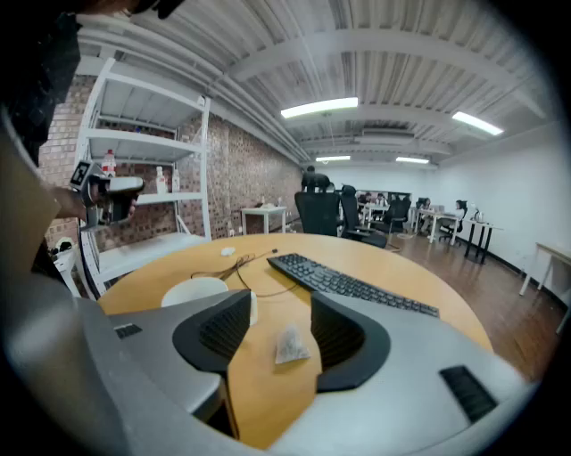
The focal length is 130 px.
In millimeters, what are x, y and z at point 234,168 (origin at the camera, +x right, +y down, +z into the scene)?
(-870, -1000, 2109)

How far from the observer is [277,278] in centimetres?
35.1

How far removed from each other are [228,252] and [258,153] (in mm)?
2676

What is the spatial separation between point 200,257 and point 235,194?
1948 millimetres

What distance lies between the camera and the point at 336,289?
26.1 centimetres

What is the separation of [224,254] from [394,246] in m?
2.965

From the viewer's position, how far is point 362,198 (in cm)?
409.8

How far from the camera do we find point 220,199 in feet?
6.458

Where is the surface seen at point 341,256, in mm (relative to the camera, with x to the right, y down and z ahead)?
(202, 107, 462)

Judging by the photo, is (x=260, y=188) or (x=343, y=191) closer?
(x=343, y=191)

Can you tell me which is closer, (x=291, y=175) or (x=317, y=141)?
(x=317, y=141)

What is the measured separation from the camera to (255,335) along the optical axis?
0.602 feet

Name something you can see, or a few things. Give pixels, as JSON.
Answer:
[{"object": "cup", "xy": [198, 289]}, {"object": "table", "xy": [268, 402]}, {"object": "bag", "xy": [292, 346]}]

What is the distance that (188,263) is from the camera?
1.398 ft

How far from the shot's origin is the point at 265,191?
3.010m

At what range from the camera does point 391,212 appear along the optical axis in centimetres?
200.4

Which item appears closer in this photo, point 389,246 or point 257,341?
point 257,341

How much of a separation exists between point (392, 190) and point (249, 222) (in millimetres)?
4607
